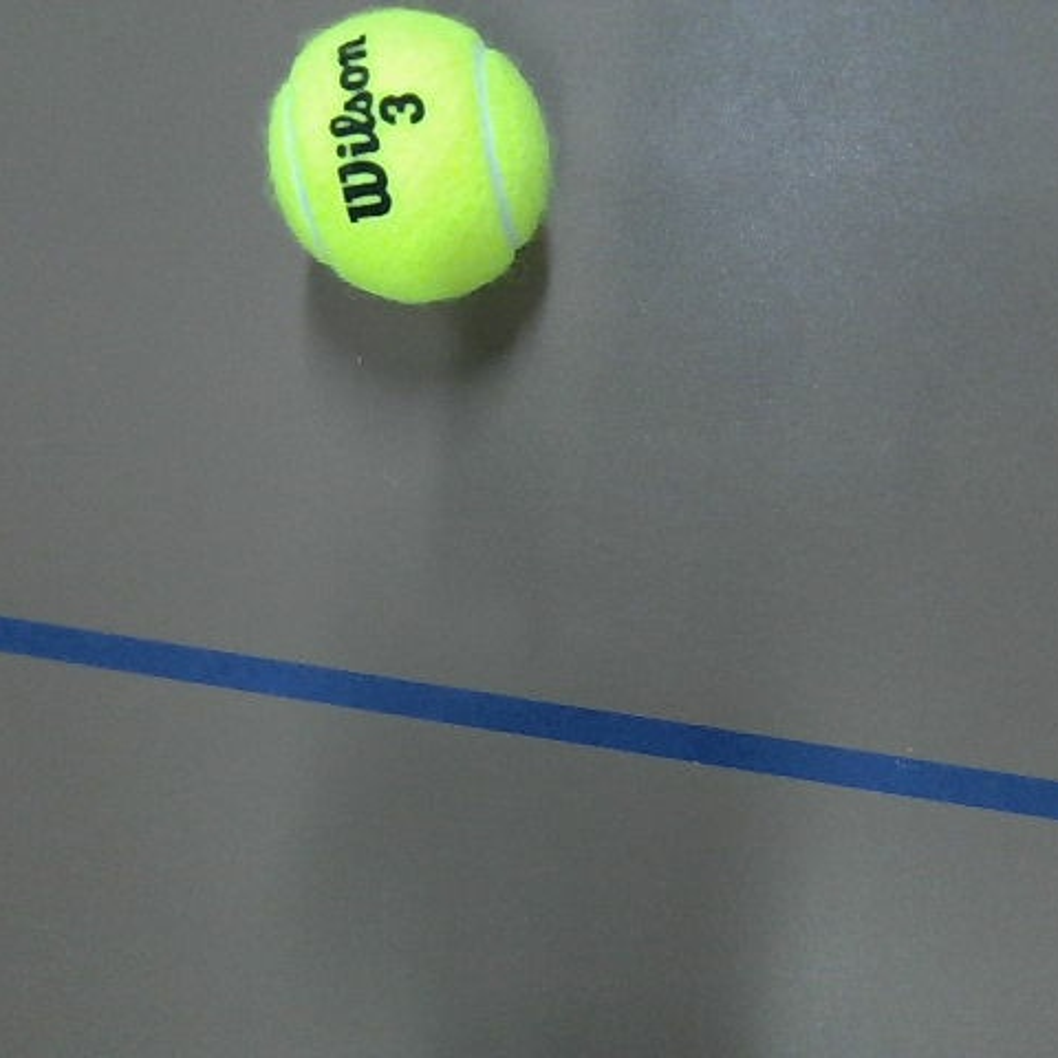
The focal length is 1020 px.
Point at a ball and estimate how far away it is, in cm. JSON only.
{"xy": [406, 133], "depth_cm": 22.7}
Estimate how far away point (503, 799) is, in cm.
28.1
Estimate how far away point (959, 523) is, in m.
0.274
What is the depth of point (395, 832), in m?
0.283
